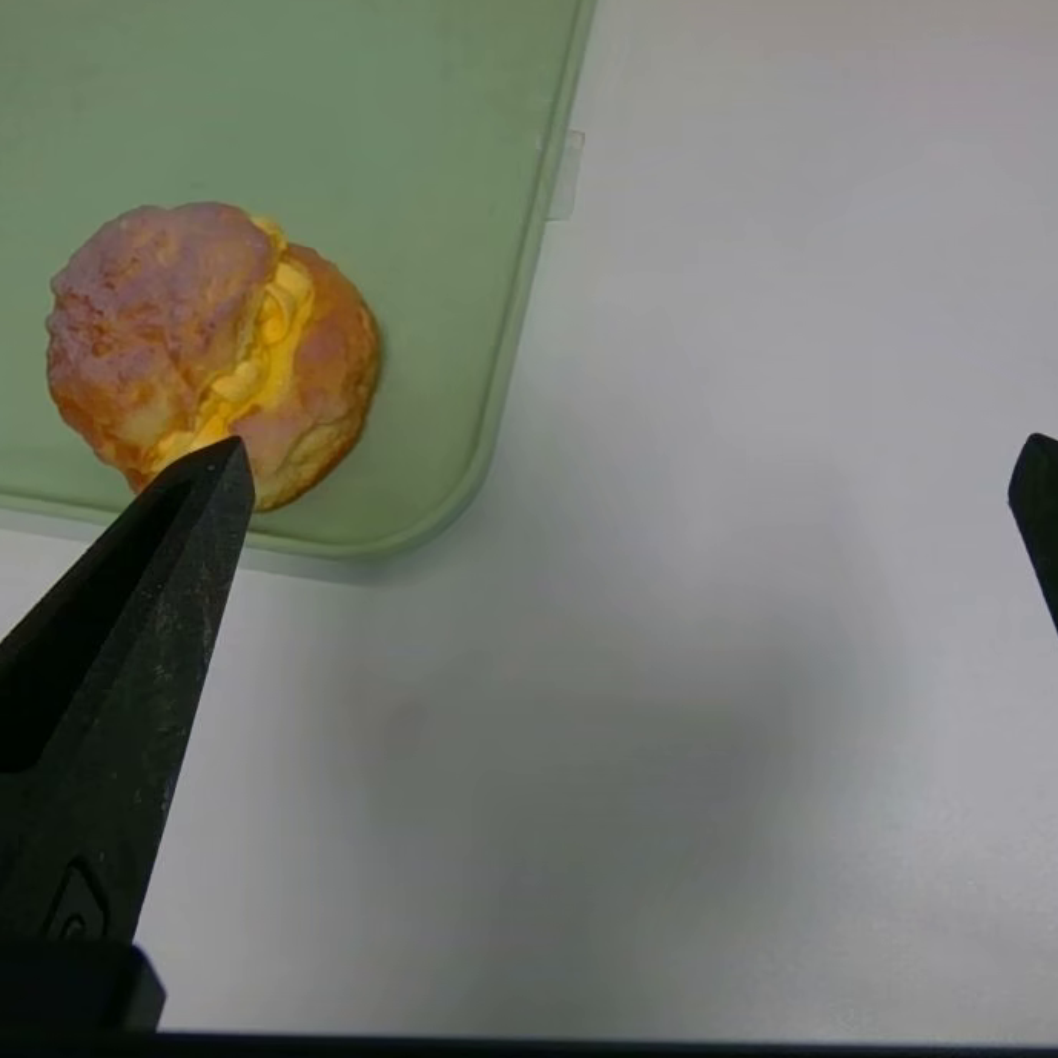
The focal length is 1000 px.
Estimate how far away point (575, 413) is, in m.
0.26
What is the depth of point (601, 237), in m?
0.27
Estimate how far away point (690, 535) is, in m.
0.24
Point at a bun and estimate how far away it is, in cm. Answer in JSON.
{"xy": [209, 326], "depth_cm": 21.8}
